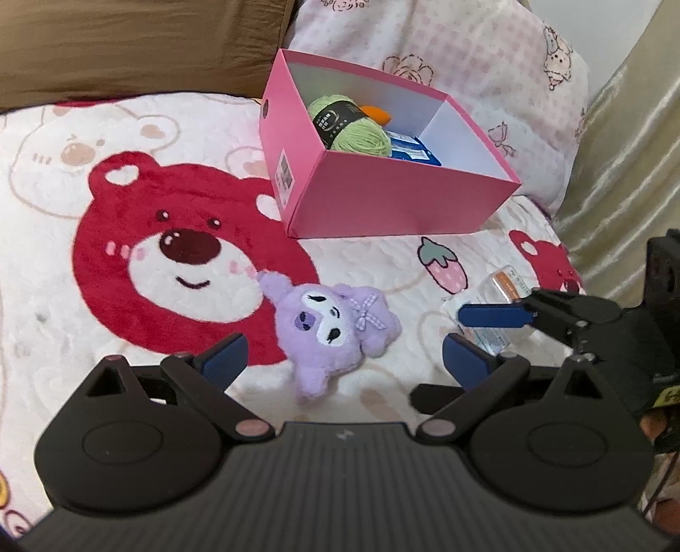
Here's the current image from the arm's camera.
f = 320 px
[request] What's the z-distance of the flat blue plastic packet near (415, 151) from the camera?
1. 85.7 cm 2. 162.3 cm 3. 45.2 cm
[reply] 3
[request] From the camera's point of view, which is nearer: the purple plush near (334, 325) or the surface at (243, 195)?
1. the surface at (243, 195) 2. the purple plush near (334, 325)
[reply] 2
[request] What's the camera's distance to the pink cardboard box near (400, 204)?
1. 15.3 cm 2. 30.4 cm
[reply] 2
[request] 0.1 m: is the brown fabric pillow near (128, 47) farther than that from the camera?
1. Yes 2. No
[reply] 1
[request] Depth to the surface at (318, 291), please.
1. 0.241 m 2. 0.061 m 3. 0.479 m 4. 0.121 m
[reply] 1
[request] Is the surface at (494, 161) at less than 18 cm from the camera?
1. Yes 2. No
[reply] 2
